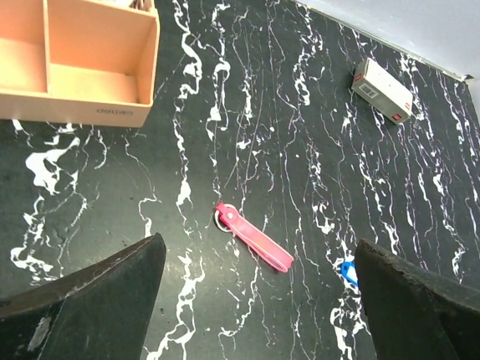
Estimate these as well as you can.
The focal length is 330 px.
1. I'm about to grab the white rectangular box at (383, 91). How wide is it in inches?
2.4 inches
2. The white rectangular box at (383, 91): how long in inches?
4.9 inches
3. what is distance of the white rectangular box at (383, 91) to the camera
In inches, please.
21.1 inches
4. Depth of the orange slotted organizer at (83, 63) from the viewer in inches?
12.5 inches
